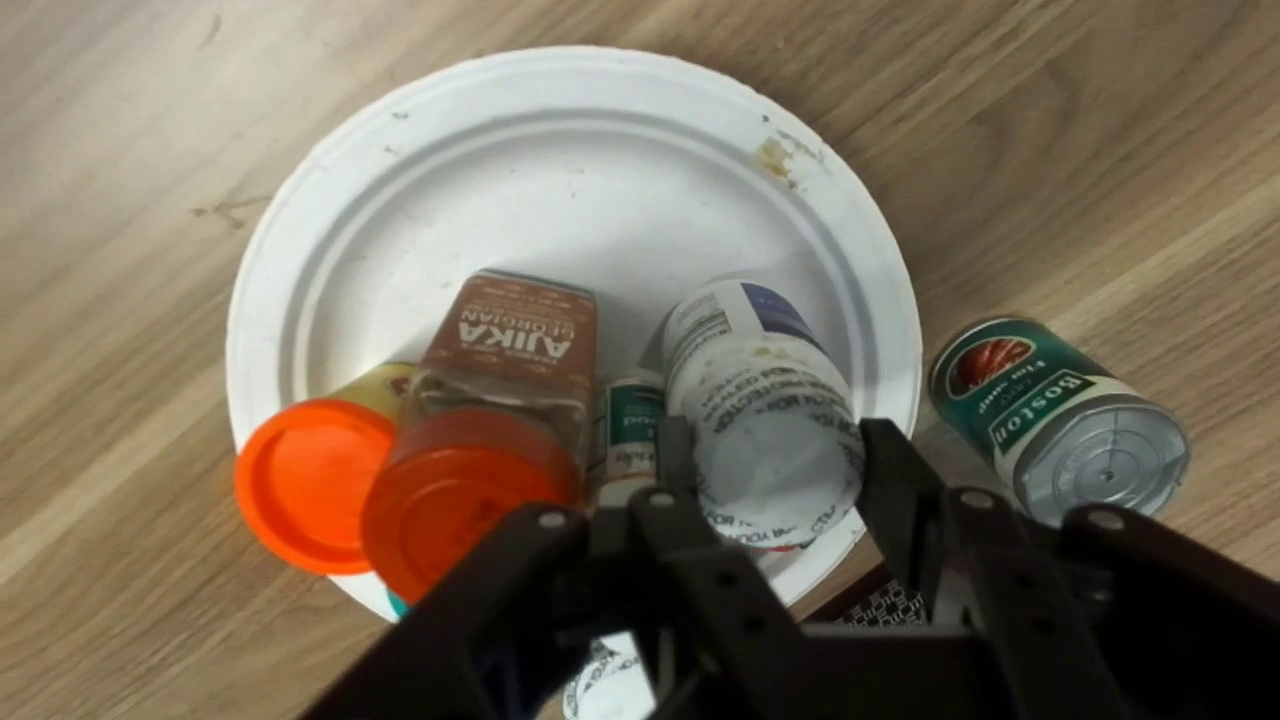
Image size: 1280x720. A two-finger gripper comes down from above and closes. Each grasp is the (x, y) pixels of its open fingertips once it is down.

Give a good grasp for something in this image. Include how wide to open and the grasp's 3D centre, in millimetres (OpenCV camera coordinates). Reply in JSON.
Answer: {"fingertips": [[916, 408], [1188, 407]], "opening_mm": 85, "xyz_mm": [126, 13, 225]}

